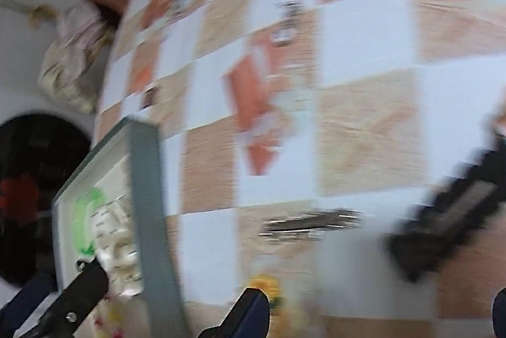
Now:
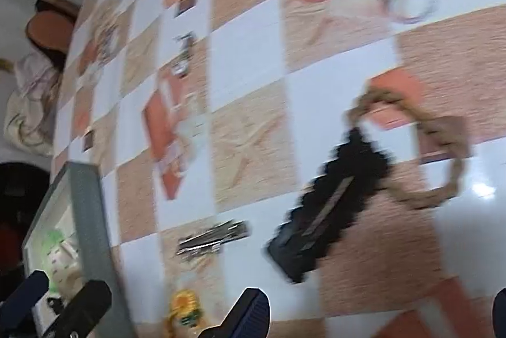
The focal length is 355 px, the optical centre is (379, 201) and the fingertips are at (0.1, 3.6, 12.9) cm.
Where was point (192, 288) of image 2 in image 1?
[274, 274]
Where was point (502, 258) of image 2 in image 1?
out of view
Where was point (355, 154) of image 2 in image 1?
[499, 161]
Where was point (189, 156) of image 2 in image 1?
[288, 132]
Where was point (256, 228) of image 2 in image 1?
[371, 219]
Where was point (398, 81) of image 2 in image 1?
out of view
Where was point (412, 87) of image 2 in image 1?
out of view
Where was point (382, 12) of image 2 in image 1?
out of view
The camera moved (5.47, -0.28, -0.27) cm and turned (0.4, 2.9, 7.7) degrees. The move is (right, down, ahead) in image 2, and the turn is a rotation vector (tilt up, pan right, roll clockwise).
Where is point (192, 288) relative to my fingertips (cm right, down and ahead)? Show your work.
Same point in image 1: (274, 274)
Lens distortion: too large to triangulate
Depth ≈ 20.5 cm
Right of the camera ≈ -12.3 cm
Down from the camera ≈ 5.7 cm
Offset = (right, down, depth) - fingertips = (-12.3, 5.7, 20.5) - (0.1, 3.6, 12.9) = (-12.4, 2.1, 7.6) cm
Would the fingertips close on that exact spot? no
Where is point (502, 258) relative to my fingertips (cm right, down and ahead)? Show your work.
Same point in image 1: out of view, so can't triangulate
Depth ≈ 14.6 cm
Right of the camera ≈ 5.3 cm
Down from the camera ≈ 2.5 cm
Offset = (right, down, depth) - fingertips = (5.3, 2.5, 14.6) - (0.1, 3.6, 12.9) = (5.2, -1.1, 1.7) cm
Would the fingertips close on that exact spot? no
